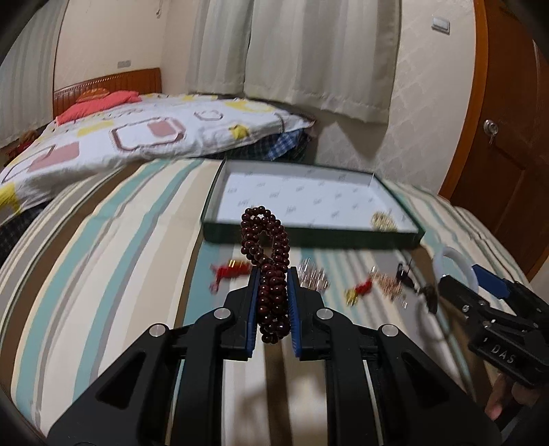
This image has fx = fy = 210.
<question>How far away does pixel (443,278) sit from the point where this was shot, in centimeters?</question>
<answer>Estimated at 13 centimeters.</answer>
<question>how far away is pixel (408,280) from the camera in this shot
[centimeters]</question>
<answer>It's 23 centimeters away.</answer>
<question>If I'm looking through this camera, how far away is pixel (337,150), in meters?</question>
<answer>About 1.01 meters.</answer>
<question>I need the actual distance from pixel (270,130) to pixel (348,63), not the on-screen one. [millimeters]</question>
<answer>~484 millimeters</answer>
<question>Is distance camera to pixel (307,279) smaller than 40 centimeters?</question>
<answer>yes</answer>
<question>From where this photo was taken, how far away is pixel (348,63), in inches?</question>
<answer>That's 27 inches.</answer>
